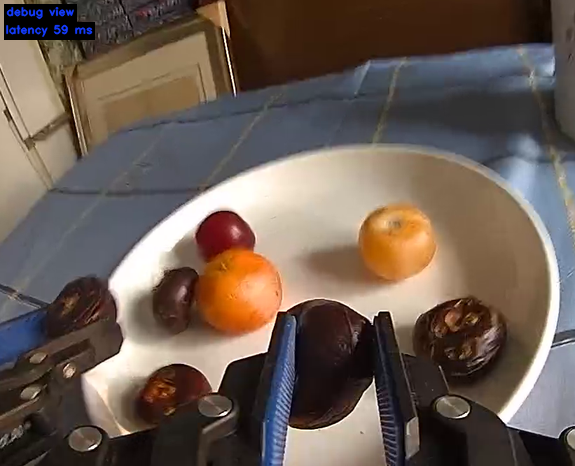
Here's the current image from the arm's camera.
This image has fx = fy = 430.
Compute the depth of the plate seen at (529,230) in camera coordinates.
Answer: The plate seen at (529,230) is at a depth of 19.2 centimeters.
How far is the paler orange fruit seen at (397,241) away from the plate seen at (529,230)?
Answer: The distance of the paler orange fruit seen at (397,241) from the plate seen at (529,230) is about 6.9 centimeters.
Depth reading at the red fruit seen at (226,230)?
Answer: Measured from the camera, the red fruit seen at (226,230) is 26.6 centimeters away.
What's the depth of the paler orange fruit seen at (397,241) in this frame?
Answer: From the lens, the paler orange fruit seen at (397,241) is about 21.6 centimeters away.
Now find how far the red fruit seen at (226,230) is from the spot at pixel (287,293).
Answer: The distance separating the spot at pixel (287,293) and the red fruit seen at (226,230) is roughly 5.4 centimeters.
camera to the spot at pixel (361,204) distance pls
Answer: The spot at pixel (361,204) has a depth from the camera of 29.4 centimeters.
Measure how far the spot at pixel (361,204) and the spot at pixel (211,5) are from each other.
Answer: Measured in 3D, the distance from the spot at pixel (361,204) to the spot at pixel (211,5) is 99.3 centimeters.
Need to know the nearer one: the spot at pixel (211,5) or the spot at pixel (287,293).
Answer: Comparing the spot at pixel (211,5) with the spot at pixel (287,293), the nearer to the camera is the spot at pixel (287,293).
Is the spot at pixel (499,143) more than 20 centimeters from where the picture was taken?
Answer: yes
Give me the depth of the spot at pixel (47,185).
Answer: In camera coordinates, the spot at pixel (47,185) has a depth of 132.4 centimeters.
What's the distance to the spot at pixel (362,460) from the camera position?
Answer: The spot at pixel (362,460) sits 15.8 centimeters from the camera.
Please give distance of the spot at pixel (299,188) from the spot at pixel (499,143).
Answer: The 3D distance between the spot at pixel (299,188) and the spot at pixel (499,143) comes to 16.7 centimeters.
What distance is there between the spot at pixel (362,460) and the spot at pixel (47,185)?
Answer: The actual distance between the spot at pixel (362,460) and the spot at pixel (47,185) is close to 147.4 centimeters.
